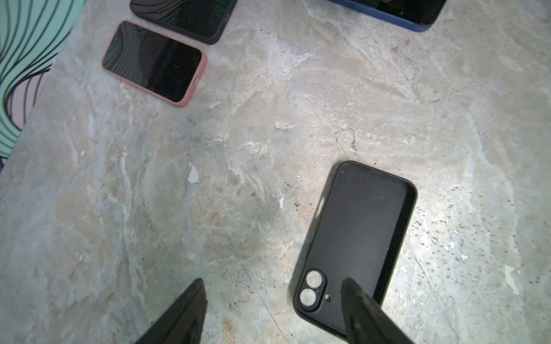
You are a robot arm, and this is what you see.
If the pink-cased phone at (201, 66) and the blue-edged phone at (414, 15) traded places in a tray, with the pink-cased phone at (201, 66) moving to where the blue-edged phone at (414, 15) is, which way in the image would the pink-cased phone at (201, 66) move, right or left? right
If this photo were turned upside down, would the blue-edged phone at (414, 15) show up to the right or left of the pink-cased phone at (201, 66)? left
